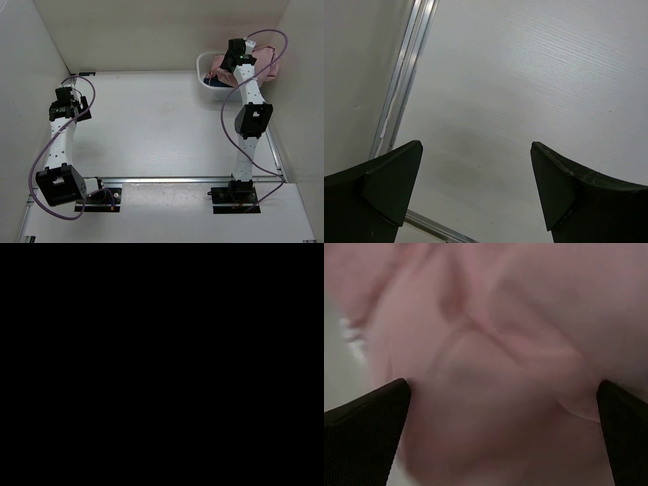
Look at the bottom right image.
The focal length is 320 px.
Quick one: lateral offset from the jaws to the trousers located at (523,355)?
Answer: Estimate: 1.0 centimeters right.
